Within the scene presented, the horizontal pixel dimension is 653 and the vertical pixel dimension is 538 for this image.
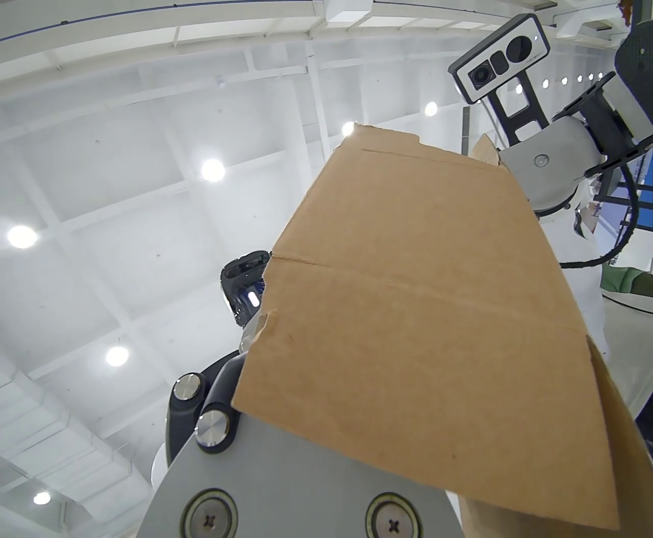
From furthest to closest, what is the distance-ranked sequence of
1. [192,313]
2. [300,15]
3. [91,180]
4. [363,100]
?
[192,313], [363,100], [91,180], [300,15]

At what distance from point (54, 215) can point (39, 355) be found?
2.220 metres

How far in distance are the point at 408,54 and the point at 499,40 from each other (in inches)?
189.00

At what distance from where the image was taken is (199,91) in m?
3.231

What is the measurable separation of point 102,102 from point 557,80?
288.06 inches

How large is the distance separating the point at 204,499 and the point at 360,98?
458.6 cm

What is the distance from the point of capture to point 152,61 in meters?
2.860

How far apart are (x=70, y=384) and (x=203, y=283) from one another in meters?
2.673

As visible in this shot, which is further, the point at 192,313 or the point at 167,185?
the point at 192,313

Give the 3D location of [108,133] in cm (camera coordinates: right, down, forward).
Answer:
(-257.7, -165.6, 300.3)

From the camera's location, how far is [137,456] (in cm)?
453.3

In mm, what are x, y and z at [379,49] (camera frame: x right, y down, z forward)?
(1033, -3215, 3458)

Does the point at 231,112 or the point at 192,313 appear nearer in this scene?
the point at 231,112

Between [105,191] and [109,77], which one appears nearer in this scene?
[109,77]

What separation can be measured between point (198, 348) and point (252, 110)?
4043 mm

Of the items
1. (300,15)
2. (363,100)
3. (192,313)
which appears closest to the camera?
(300,15)

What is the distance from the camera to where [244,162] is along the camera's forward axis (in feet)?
12.319

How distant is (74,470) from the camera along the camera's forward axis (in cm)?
388.4

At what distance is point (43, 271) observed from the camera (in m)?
3.208

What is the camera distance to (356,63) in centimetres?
343.1

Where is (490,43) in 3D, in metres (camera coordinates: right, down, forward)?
(0.135, -0.165, 0.163)

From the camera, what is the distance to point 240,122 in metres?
3.540

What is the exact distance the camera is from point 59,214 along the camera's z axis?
3105 mm
